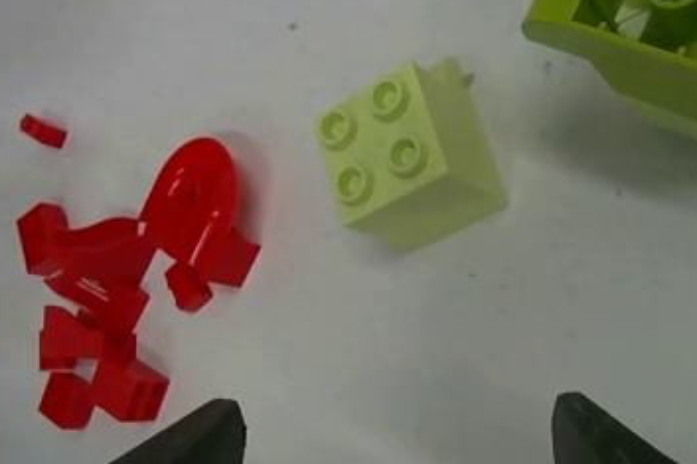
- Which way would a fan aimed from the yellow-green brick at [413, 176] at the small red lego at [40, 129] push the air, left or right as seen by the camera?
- left
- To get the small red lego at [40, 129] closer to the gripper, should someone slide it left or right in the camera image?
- right
